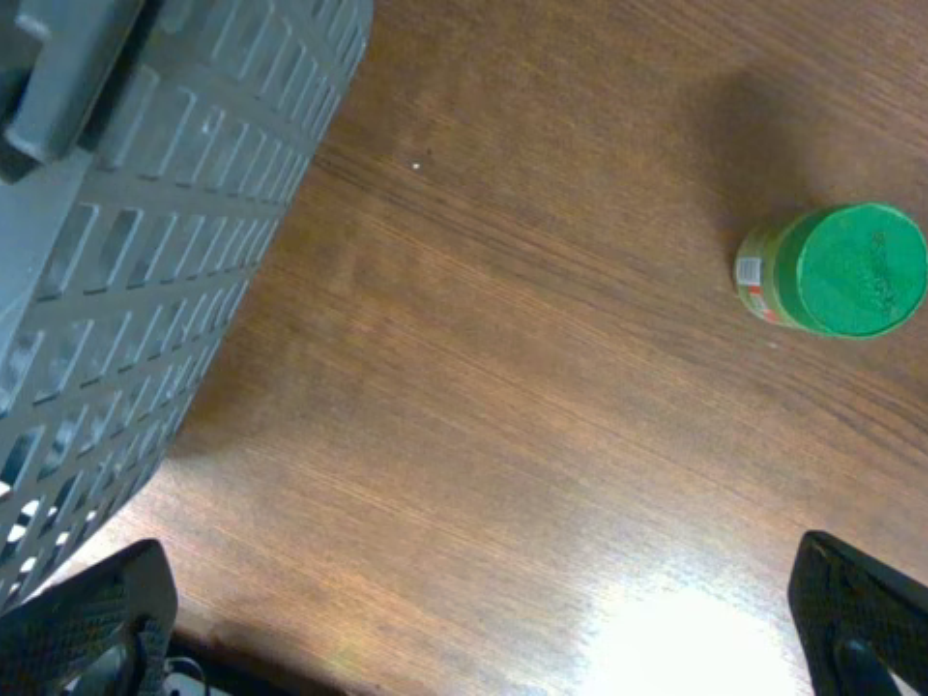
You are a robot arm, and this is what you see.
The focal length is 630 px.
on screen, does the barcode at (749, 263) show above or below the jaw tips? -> Above.
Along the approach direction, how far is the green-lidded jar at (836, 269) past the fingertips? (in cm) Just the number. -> 22.0
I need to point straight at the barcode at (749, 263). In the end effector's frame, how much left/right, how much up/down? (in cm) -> 15.0 to the right; 4.2 down
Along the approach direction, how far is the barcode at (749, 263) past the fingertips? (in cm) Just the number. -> 27.6
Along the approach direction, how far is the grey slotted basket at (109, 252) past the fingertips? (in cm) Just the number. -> 10.4
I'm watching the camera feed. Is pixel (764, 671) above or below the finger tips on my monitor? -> Below.
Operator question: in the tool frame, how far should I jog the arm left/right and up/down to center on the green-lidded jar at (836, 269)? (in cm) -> 16.9 to the right; 2.6 down
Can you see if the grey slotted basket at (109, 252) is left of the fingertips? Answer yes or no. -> Yes.
